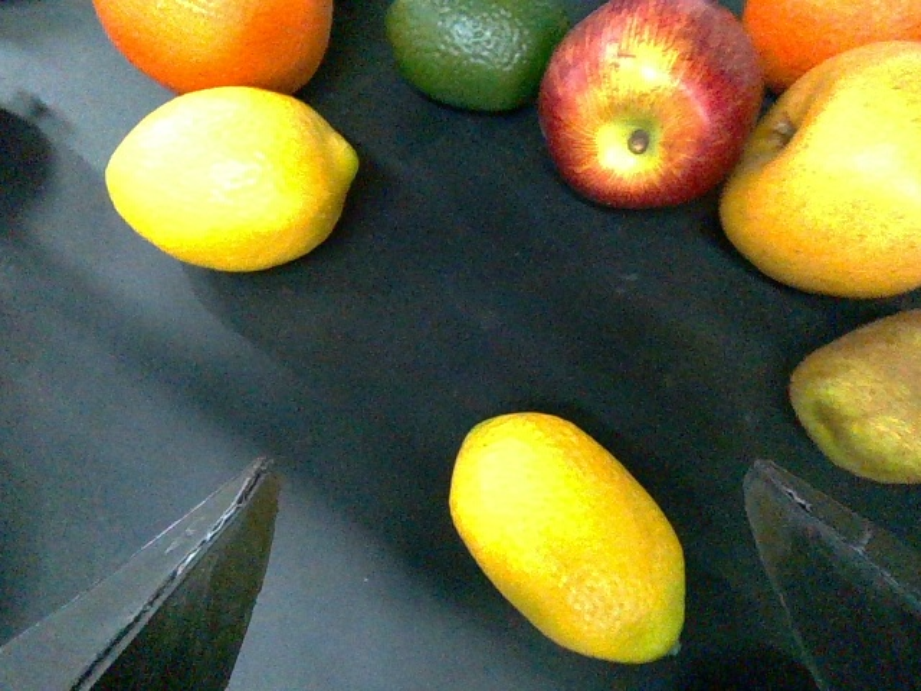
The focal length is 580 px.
### how much do i slide the jaws over and up or down so they're lined up on the lemon
A. 21 millimetres right / 50 millimetres up
B. 21 millimetres left / 50 millimetres down
C. 21 millimetres left / 50 millimetres up
D. 21 millimetres right / 50 millimetres down
D. 21 millimetres right / 50 millimetres down

### gripper pushed 300 millimetres where it points... still short of the apple?
A. Yes
B. No
B. No

### Going 100 millimetres along the direction the fingers point: short of the pear still?
A. No
B. Yes
A. No

### What's the sideways correction so the jaws line up with the pear?
A. 120 millimetres left
B. 120 millimetres right
B. 120 millimetres right

